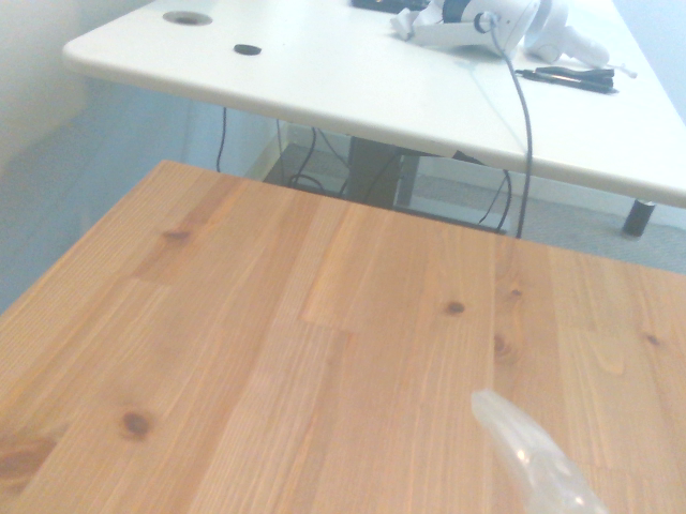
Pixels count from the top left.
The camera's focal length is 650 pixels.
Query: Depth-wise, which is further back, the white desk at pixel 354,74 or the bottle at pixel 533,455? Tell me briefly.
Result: That would be the white desk.
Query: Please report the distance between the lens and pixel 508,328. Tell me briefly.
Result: Somewhere near 50.1 centimetres.
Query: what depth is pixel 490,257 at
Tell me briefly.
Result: Approximately 58.0 centimetres.
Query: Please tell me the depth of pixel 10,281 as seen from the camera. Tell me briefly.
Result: Its depth is about 92.8 centimetres.
